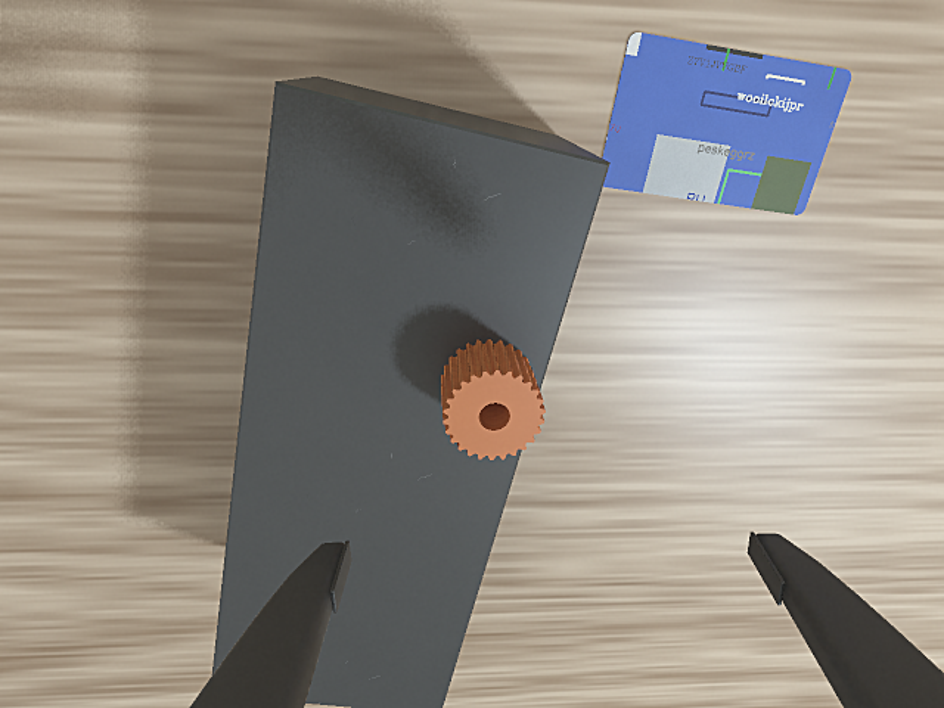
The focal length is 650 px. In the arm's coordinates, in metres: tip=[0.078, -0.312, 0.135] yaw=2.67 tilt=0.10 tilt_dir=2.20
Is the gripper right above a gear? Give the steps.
Gear: pixel (487, 384)
Spot straight below the gripper: (511, 410)
Offset right in the image ~ -0.006 m
Offset up in the image ~ 0.009 m
Image right, in the arm's axes = (cos(yaw), sin(yaw)) = (cos(2.67), sin(2.67)) = (-0.891, 0.454)
Image up, in the arm's axes = (-sin(yaw), cos(yaw)) = (-0.454, -0.891)
Move = offset right * image right + offset up * image up = -0.006 * (-0.891, 0.454) + 0.009 * (-0.454, -0.891) = (0.001, -0.011) m
New position = tip + move = (0.078, -0.312) + (0.001, -0.011) = (0.079, -0.323) m
Distance to move = sqrt(0.001**2 + (-0.011)**2) = 0.011 m
Lined up (within 0.02 m)? 0.011 < 0.02, so yes
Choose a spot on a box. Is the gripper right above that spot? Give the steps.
Box: pixel (368, 357)
Spot straight below the gripper: (511, 410)
Offset right in the image ~ -0.039 m
Offset up in the image ~ 0.009 m
Image right, in the arm's axes = (cos(yaw), sin(yaw)) = (cos(2.67), sin(2.67)) = (-0.891, 0.454)
Image up, in the arm's axes = (-sin(yaw), cos(yaw)) = (-0.454, -0.891)
Move = offset right * image right + offset up * image up = -0.039 * (-0.891, 0.454) + 0.009 * (-0.454, -0.891) = (0.031, -0.026) m
New position = tip + move = (0.078, -0.312) + (0.031, -0.026) = (0.109, -0.338) m
Distance to move = sqrt(0.031**2 + (-0.026)**2) = 0.040 m
Lined up (within 0.02 m)? 0.040 >= 0.02, so no
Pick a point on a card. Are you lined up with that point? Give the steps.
Card: pixel (720, 124)
Spot straight below the gripper: (511, 410)
Offset right in the image ~ 0.092 m
Offset up in the image ~ 0.062 m
Image right, in the arm's axes = (cos(yaw), sin(yaw)) = (cos(2.67), sin(2.67)) = (-0.891, 0.454)
Image up, in the arm's axes = (-sin(yaw), cos(yaw)) = (-0.454, -0.891)
Move = offset right * image right + offset up * image up = 0.092 * (-0.891, 0.454) + 0.062 * (-0.454, -0.891) = (-0.110, -0.013) m
New position = tip + move = (0.078, -0.312) + (-0.110, -0.013) = (-0.032, -0.325) m
Distance to move = sqrt((-0.110)**2 + (-0.013)**2) = 0.111 m
Lined up (within 0.02 m)? 0.111 >= 0.02, so no
